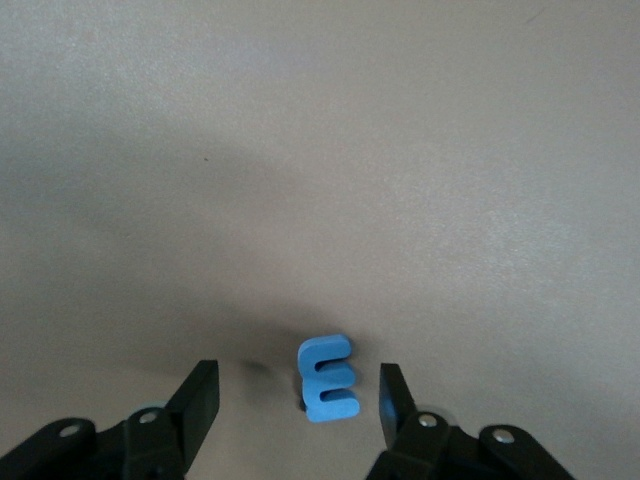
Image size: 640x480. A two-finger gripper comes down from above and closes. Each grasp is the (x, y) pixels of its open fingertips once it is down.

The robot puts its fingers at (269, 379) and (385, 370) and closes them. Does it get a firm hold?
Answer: Yes

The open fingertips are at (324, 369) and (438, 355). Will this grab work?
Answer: No

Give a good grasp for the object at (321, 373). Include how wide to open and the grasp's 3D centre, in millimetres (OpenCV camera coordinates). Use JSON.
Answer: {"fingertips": [[276, 379], [378, 370]], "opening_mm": 46, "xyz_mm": [2, 59, 174]}

